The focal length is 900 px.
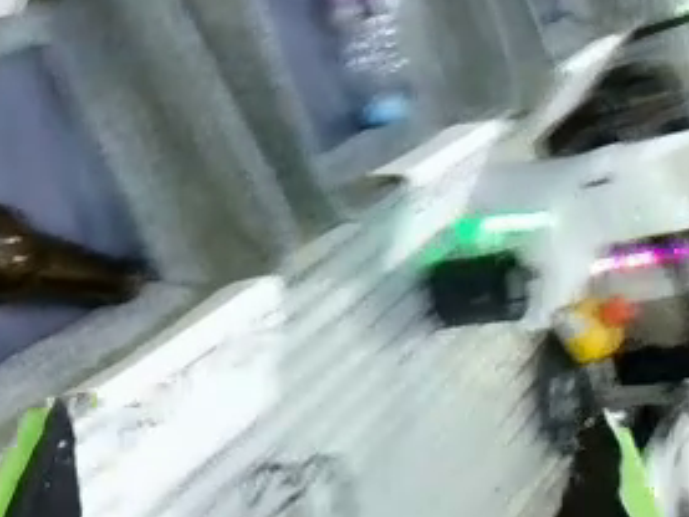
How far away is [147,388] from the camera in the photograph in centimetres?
46.0

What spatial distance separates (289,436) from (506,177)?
46.1 cm

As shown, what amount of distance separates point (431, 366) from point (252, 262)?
548mm

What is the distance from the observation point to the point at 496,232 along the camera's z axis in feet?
3.675

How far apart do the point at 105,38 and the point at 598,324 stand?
2.943 feet

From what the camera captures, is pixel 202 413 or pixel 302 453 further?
pixel 302 453

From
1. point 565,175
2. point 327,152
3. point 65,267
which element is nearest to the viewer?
point 65,267

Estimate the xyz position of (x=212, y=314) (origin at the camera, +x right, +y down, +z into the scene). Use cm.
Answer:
(-7.1, 3.0, 48.2)

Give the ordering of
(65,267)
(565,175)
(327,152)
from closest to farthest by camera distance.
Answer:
(65,267) < (327,152) < (565,175)

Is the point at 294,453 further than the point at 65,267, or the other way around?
the point at 294,453

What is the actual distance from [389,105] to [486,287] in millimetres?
345

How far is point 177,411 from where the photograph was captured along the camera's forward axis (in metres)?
0.497

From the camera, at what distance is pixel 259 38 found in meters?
0.582

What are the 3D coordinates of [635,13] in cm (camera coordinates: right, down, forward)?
(38.6, -31.9, 111.2)

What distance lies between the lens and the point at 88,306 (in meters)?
0.532

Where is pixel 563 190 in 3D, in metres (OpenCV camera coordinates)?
(0.269, -0.083, 1.078)

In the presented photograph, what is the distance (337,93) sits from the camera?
75.4 cm

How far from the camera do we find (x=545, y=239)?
3.624 feet

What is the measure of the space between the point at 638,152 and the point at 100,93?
69.4cm

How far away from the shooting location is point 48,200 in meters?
0.527

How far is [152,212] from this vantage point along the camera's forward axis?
567 mm

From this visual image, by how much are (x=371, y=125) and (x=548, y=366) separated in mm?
585

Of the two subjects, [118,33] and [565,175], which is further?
[565,175]
